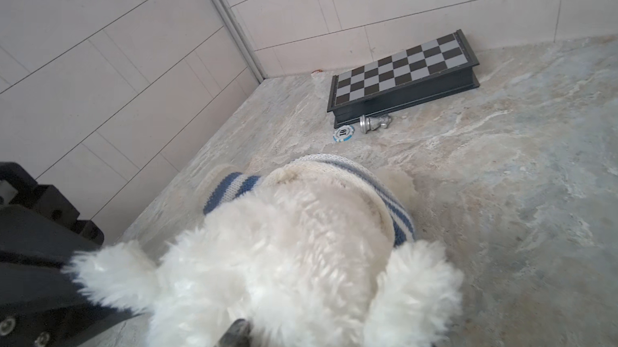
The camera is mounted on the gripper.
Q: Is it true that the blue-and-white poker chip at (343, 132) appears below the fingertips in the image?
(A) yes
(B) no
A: B
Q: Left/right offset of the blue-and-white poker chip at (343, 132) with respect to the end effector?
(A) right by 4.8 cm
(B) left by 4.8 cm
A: A
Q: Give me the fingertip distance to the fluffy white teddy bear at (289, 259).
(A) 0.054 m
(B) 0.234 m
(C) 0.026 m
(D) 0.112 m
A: C
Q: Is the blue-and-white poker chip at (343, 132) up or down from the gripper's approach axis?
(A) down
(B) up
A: A
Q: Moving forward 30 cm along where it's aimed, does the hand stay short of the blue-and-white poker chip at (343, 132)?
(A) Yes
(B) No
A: A
